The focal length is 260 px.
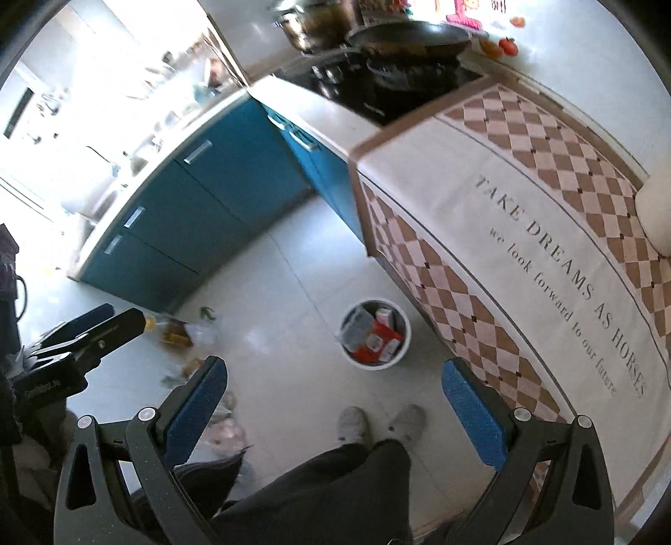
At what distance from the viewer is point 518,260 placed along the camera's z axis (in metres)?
0.297

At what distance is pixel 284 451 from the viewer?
3.305 ft

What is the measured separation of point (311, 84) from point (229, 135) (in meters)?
0.460

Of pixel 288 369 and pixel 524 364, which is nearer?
pixel 524 364

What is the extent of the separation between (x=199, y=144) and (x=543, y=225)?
112.9 centimetres

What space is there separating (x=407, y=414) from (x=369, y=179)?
2.848 ft

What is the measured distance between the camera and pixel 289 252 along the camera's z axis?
4.524 ft

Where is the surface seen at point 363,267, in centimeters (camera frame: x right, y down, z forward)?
(13.2, -7.6, 122.3)

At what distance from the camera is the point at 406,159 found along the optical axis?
407 mm

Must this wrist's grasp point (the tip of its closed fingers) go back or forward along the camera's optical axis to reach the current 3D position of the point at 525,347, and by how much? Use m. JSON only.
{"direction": "forward", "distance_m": 0.141}

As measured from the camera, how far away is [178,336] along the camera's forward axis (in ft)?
4.070

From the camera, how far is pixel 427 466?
32.47 inches

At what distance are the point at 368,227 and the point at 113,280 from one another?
131.2 centimetres

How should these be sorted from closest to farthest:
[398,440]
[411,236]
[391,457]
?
[411,236], [391,457], [398,440]

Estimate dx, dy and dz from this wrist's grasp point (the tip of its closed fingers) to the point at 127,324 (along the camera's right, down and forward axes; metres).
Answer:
(-0.125, -0.012, -0.013)

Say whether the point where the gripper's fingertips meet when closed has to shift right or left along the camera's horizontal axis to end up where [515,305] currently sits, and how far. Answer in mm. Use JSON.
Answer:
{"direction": "right", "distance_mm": 237}

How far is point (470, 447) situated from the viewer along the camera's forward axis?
2.633 feet

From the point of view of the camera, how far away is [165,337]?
3.992 ft

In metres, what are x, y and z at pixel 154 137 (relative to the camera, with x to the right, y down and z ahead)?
(-0.921, -0.741, 0.916)

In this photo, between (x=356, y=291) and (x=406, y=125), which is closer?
(x=406, y=125)

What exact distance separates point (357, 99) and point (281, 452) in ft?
4.481

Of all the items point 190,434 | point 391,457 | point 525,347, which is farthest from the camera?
point 391,457

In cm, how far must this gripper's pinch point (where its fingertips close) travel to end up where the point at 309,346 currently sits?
107.0

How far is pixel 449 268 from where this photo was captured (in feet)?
1.186

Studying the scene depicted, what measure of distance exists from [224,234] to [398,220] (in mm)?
1138

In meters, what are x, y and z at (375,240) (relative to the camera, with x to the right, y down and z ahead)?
(0.102, -0.111, 0.663)
